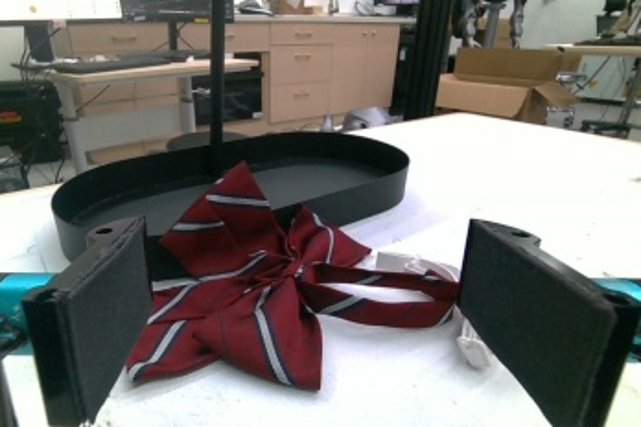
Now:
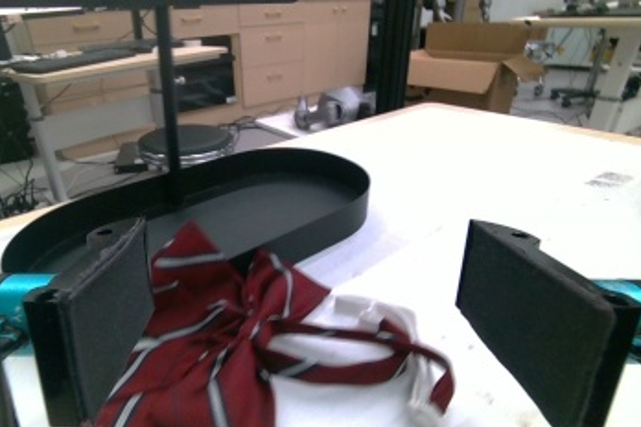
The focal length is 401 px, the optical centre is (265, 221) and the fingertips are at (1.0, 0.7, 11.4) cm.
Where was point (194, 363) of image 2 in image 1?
[239, 296]
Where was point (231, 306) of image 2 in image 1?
[273, 254]
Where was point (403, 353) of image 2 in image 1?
[449, 302]
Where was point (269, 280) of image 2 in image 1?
[311, 234]
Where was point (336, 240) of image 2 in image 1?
[374, 211]
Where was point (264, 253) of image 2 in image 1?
[306, 210]
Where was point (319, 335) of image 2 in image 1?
[363, 283]
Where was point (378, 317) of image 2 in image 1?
[423, 268]
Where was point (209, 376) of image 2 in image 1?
[254, 306]
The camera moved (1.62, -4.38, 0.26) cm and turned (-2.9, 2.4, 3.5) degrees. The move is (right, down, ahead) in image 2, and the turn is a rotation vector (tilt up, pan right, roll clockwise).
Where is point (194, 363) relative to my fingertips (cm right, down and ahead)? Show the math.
Match in image 1: (239, 296)
Lens distortion: small
Corrected for the turn = (239, 296) rotated by (2.9, -2.4, -3.5) degrees = (226, 277)
Parallax in y = 277 - 363 = -86 px
Pixels from centre = 277 - 221 = 56 px
Depth = (focal length × move down - pixels from centre × move ahead) / parallax = (401 × (-4.38) - 56 × 0.26) / (-86) = (-1756.38 - 14.56) / (-86) = -1770.94 / (-86) = 20.6 cm
Right of the camera = (x - centre x) × depth / focal length = (194 - 265) × 20.6 / 401 = -3.6 cm
Down from the camera = (y - centre y) × depth / focal length = (363 - 221) × 20.6 / 401 = 7.3 cm
Offset = (right, down, depth) - fingertips = (-3.6, 7.3, 20.6) - (1.0, 0.7, 11.4) = (-4.6, 6.6, 9.2) cm
Would the fingertips close on that exact spot? no
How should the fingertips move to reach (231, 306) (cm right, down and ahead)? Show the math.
Match in image 1: (273, 254)
Lens distortion: small
Corrected for the turn = (273, 254) rotated by (2.9, -2.4, -3.5) degrees = (258, 234)
Parallax in y = 234 - 306 = -72 px
Pixels from centre = 234 - 221 = 13 px
Depth = (focal length × move down - pixels from centre × move ahead) / parallax = (401 × (-4.38) - 13 × 0.26) / (-72) = (-1756.38 - 3.38) / (-72) = -1759.76 / (-72) = 24.4 cm
Right of the camera = (x - centre x) × depth / focal length = (231 - 265) × 24.4 / 401 = -2.1 cm
Down from the camera = (y - centre y) × depth / focal length = (306 - 221) × 24.4 / 401 = 5.2 cm
Offset = (right, down, depth) - fingertips = (-2.1, 5.2, 24.4) - (1.0, 0.7, 11.4) = (-3.1, 4.5, 13.0) cm
Would the fingertips close on that exact spot? no
